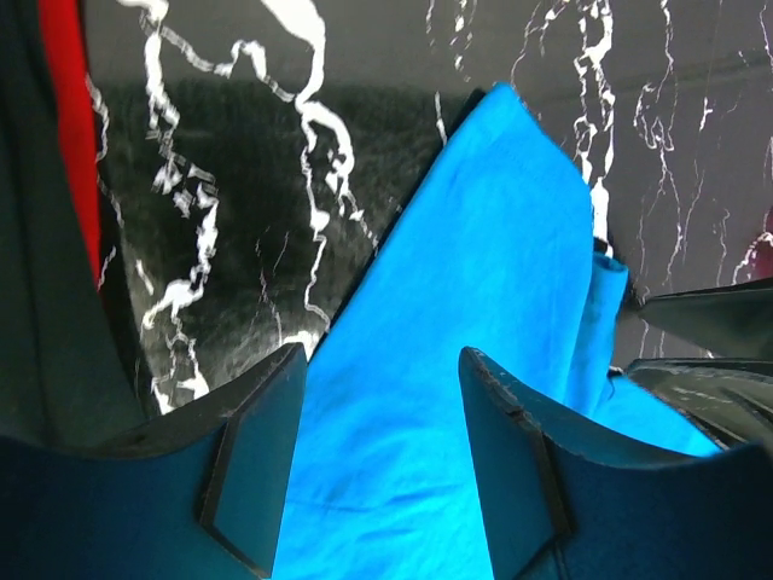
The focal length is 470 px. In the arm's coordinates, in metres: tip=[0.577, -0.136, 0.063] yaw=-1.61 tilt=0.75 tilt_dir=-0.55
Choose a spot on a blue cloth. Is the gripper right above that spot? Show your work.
Blue cloth: pixel (487, 266)
Going straight down, the gripper lands at: (337, 320)
Error right in the picture ≈ 0.066 m
Error up in the picture ≈ 0.019 m
Picture right, in the arm's axes = (cos(yaw), sin(yaw)) = (cos(-1.61), sin(-1.61)) = (-0.039, -0.999)
Picture up, in the arm's axes = (-sin(yaw), cos(yaw)) = (0.999, -0.039)
Move = error right × picture right + error up × picture up = 0.066 × (-0.039, -0.999) + 0.019 × (0.999, -0.039) = (0.016, -0.067) m
Target = tip + move = (0.577, -0.136) + (0.016, -0.067) = (0.593, -0.203) m
Length of the move = √(0.016² + (-0.067)²) = 0.069 m
Lined up (within 0.02 m)? 0.069 ≥ 0.02, so no
